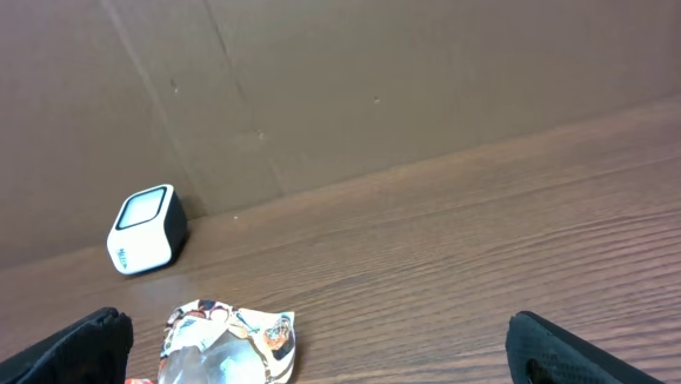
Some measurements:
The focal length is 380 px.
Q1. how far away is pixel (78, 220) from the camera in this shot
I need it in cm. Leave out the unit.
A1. 70.3

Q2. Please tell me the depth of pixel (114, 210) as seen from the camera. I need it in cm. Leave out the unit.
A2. 68.9

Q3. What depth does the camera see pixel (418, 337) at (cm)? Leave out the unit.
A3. 32.1

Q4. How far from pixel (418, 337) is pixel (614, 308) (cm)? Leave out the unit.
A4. 14.9

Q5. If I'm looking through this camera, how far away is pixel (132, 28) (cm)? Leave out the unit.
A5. 54.6

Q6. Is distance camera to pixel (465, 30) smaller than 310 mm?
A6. no

